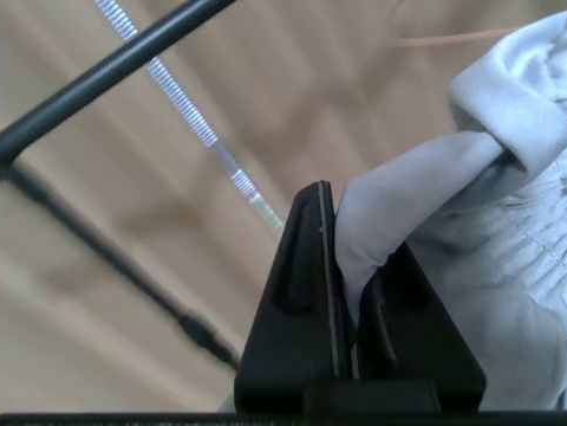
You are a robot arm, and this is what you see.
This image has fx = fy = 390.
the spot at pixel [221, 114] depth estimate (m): 0.59
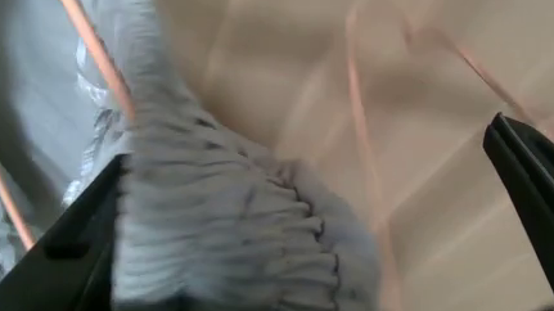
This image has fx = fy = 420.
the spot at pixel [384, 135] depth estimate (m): 0.50
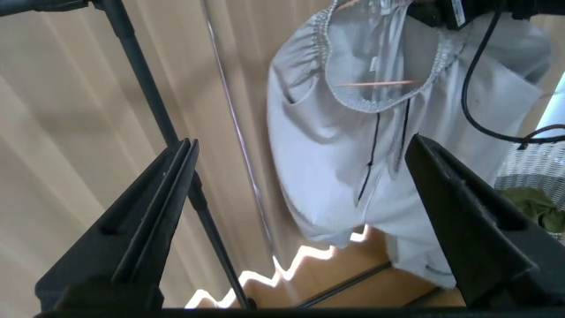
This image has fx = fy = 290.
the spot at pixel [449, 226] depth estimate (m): 0.12
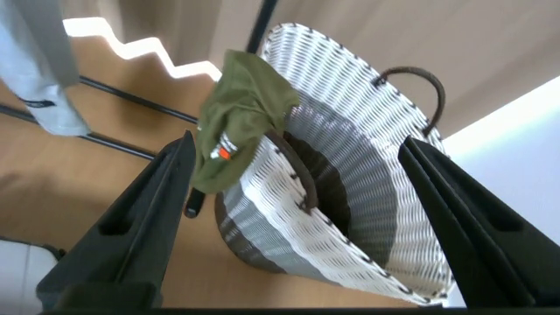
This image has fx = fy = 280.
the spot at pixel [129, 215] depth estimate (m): 0.11
